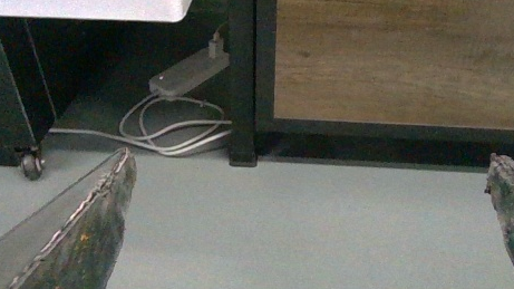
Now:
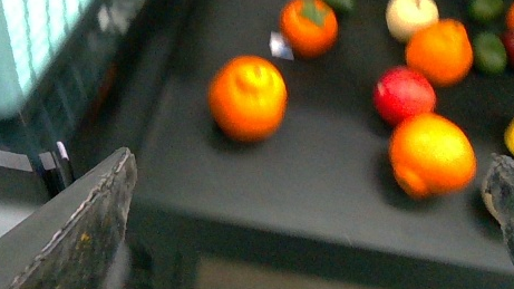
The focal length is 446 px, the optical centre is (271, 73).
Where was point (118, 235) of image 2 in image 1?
on the gripper
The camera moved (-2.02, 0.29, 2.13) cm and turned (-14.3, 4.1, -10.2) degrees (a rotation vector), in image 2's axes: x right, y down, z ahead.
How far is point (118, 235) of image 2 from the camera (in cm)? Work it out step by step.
In image 1: it moves with the camera, so can't triangulate
Depth by eye ≈ 9.2 cm
